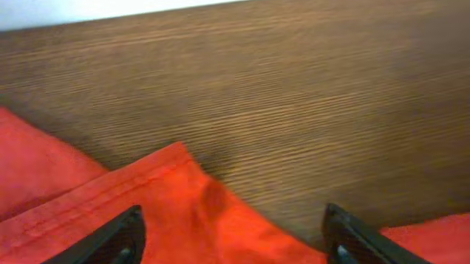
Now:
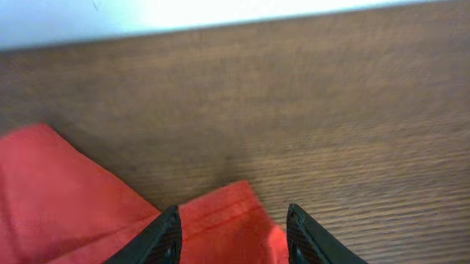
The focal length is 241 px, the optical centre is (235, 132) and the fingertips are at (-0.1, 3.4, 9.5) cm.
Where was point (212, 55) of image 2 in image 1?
[149, 38]
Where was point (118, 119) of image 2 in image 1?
[68, 99]
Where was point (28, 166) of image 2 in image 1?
out of view
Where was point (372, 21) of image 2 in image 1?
[284, 8]
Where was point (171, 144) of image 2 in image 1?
[117, 117]
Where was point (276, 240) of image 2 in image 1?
[206, 183]
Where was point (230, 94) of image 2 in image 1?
[166, 71]
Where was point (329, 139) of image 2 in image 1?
[247, 104]
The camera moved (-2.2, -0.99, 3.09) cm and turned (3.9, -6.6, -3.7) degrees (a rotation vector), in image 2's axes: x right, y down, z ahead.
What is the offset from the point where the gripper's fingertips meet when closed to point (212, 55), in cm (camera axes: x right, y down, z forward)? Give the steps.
In image 1: (149, 38)
Lens distortion: small
With the camera's turn undone = (149, 38) rotated by (-3.9, 6.6, 3.7) degrees = (186, 55)
Disparity in x = 186 - 212 = -26 px
Pixels from centre = 186 - 235 = -49 px
Depth = (focal length * move right - pixels from centre * move ahead) / disparity = (241 * (-2.2) - (-49) * 3.09) / (-26) = (-530.2 - (-151.41)) / (-26) = -378.79 / (-26) = 14.6 cm
Right of the camera = (x - centre x) * depth / focal length = (212 - 235) * 14.6 / 241 = -1.4 cm
Down from the camera = (y - centre y) * depth / focal length = (55 - 132) * 14.6 / 241 = -4.7 cm
From the fingertips = (right, down, depth) - fingertips = (-1.4, -4.7, 14.6) - (-0.1, 3.4, 9.5) = (-1.3, -8.1, 5.1) cm
Between the fingers? no
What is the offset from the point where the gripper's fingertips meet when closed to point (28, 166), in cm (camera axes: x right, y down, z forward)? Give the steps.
In image 1: out of view, so can't triangulate
Depth by eye ~ 11.6 cm
Right of the camera ~ -10.1 cm
Down from the camera ~ 1.7 cm
From the fingertips = (right, down, depth) - fingertips = (-10.1, 1.7, 11.6) - (-0.1, 3.4, 9.5) = (-10.0, -1.7, 2.1) cm
Between the fingers? no
